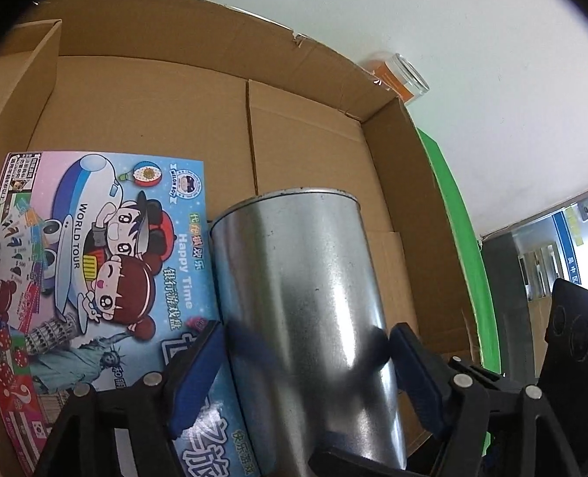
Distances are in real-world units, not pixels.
Pixel (436, 128) and pixel (502, 338) sit about 2.024 m from each other.
Along the camera's viewing axis, pixel (252, 61) is 0.219 m out.
From where the picture was taken, pixel (436, 128) is about 0.555 m away.
Of the two, pixel (254, 271) and pixel (502, 338), the farther is pixel (502, 338).
The scene depth at pixel (273, 145) is 0.222 m.
